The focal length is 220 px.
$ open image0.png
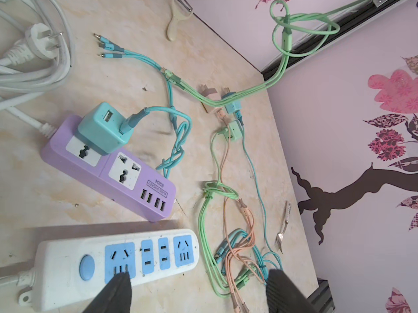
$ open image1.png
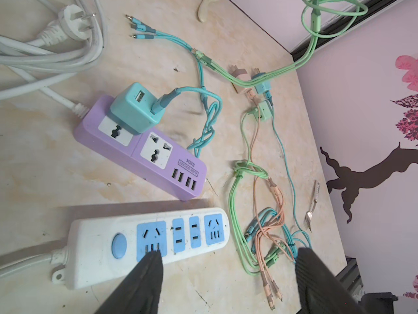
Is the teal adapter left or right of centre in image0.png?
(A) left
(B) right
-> (A) left
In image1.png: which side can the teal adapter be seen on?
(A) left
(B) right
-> (A) left
